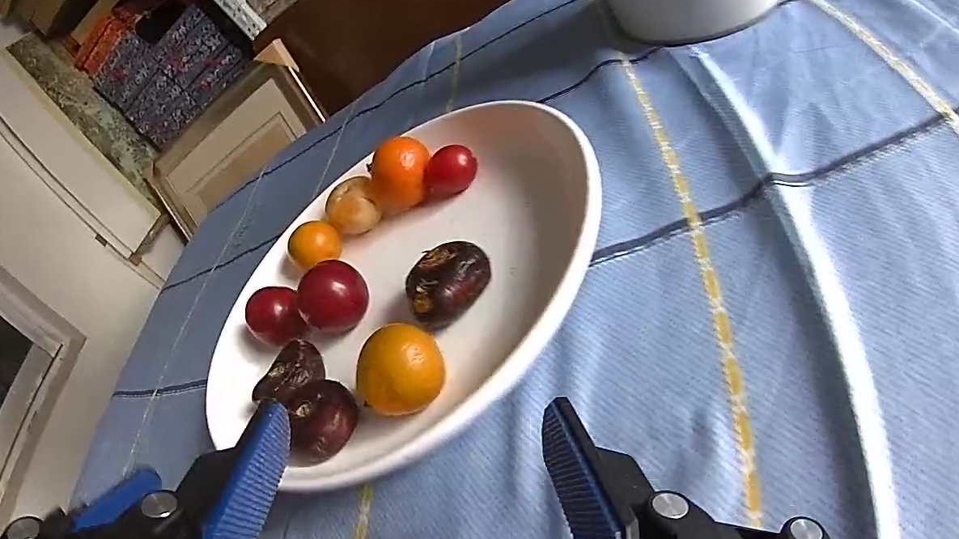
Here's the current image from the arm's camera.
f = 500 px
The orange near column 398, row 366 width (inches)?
Approximately 1.4 in.
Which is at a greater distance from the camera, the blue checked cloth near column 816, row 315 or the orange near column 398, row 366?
The orange.
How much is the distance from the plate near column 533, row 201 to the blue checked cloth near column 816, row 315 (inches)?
Approximately 6.0 in.
